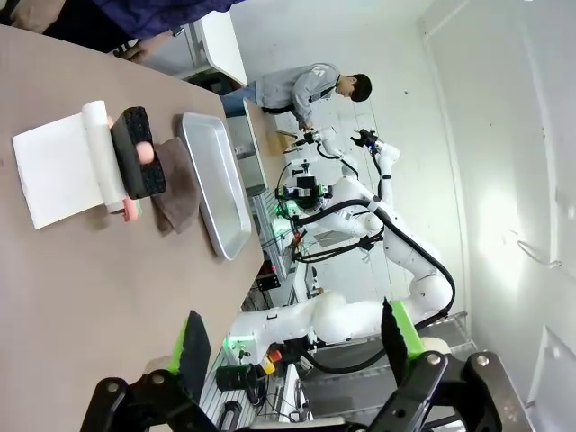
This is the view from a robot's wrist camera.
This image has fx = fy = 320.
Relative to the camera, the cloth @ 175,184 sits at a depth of 59.2 cm.
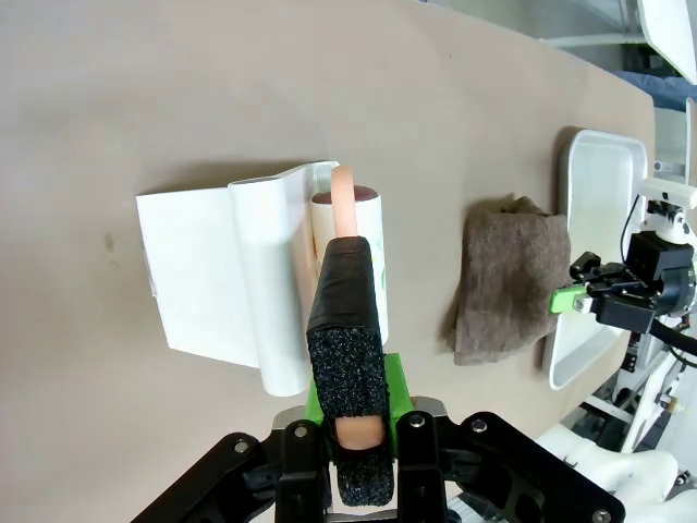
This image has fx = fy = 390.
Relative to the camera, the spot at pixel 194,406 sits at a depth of 27.0 cm.
